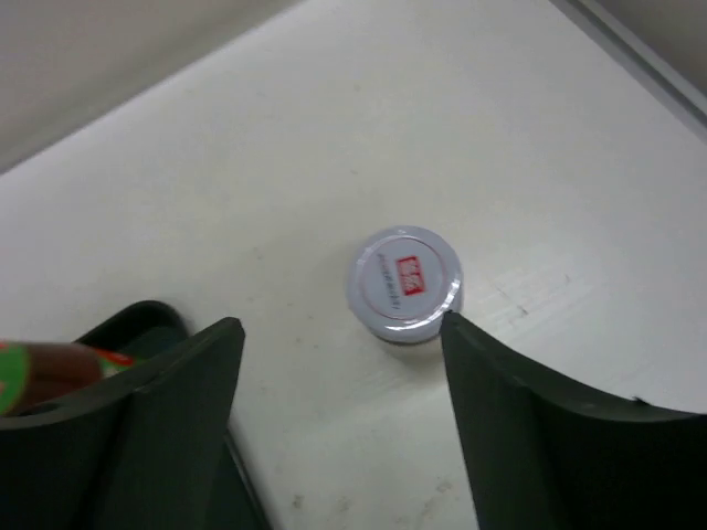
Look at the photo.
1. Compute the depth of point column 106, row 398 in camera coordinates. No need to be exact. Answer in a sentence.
The estimated depth of point column 106, row 398 from the camera is 8 cm.
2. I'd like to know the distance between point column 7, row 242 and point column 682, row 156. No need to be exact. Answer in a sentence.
A string stretched from point column 7, row 242 to point column 682, row 156 would measure 60 cm.
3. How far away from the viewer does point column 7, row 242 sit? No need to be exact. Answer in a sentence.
Point column 7, row 242 appears at a camera distance of 43 cm.
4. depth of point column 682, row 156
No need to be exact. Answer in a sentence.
Measured from the camera, point column 682, row 156 is 31 cm away.
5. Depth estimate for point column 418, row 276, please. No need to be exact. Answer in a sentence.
The depth at point column 418, row 276 is 23 cm.
